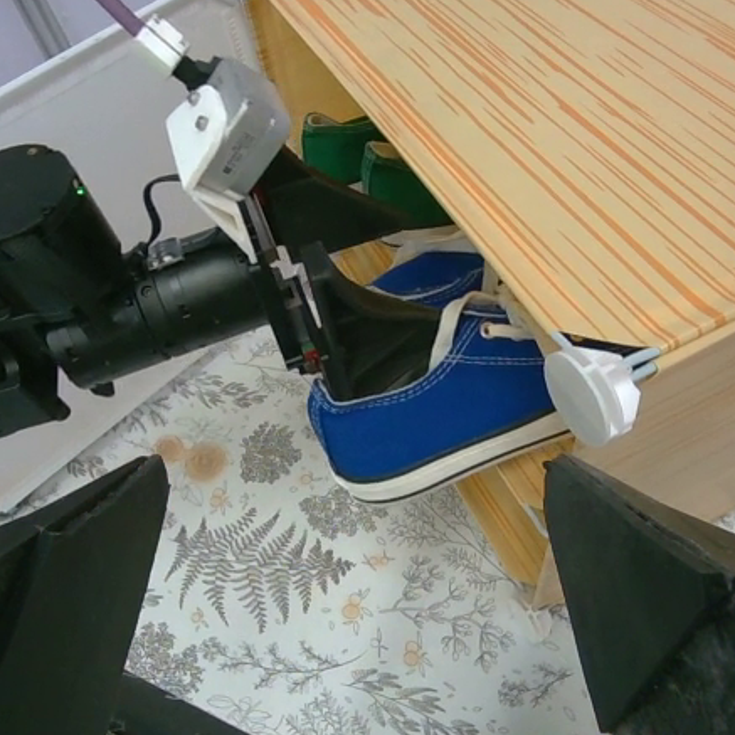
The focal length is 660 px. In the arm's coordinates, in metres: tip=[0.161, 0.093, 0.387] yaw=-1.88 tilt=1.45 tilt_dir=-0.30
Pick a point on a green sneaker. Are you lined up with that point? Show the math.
Green sneaker: at (333, 145)
Spot straight below the gripper: (433, 708)
Gap right in the picture ≈ -0.040 m
Gap up in the picture ≈ 0.346 m
Picture right, in the arm's axes = (cos(yaw), sin(yaw)) = (cos(-1.88), sin(-1.88)) = (-0.304, -0.953)
Picture up, in the arm's axes = (-sin(yaw), cos(yaw)) = (0.953, -0.304)
Move = gap right × picture right + gap up × picture up = -0.040 × (-0.304, -0.953) + 0.346 × (0.953, -0.304) = (0.342, -0.067) m
New position = tip + move = (0.161, 0.093) + (0.342, -0.067) = (0.503, 0.026) m
Distance to move = √(0.342² + (-0.067)²) = 0.349 m
Lined up (within 0.02 m)? 0.349 ≥ 0.02, so no
